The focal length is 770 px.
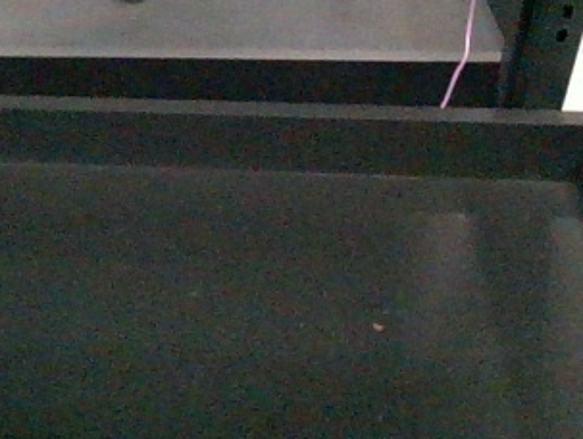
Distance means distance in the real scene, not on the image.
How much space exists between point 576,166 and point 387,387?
34.5 cm

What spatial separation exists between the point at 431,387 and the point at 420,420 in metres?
0.033

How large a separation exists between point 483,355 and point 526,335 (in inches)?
1.73

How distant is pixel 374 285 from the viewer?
2.280 ft

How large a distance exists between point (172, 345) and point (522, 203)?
38.7 cm

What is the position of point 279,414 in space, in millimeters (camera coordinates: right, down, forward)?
(-10, 144, 587)

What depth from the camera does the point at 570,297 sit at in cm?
69.3

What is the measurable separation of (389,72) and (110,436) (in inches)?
19.89

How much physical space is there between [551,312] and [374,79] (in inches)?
13.13

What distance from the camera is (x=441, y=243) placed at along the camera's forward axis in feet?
2.432

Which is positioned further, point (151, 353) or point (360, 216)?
point (360, 216)

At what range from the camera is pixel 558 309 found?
2.238ft

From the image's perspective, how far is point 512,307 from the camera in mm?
682

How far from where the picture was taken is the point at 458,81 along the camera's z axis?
0.867m

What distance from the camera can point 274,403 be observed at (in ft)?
1.949

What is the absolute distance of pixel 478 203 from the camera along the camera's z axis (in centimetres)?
79.3

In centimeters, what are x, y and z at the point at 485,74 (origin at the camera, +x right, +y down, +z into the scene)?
(21.6, -16.3, 86.1)

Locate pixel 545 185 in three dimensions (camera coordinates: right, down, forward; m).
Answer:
(0.263, -0.037, 0.816)

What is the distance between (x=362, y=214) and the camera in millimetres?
771
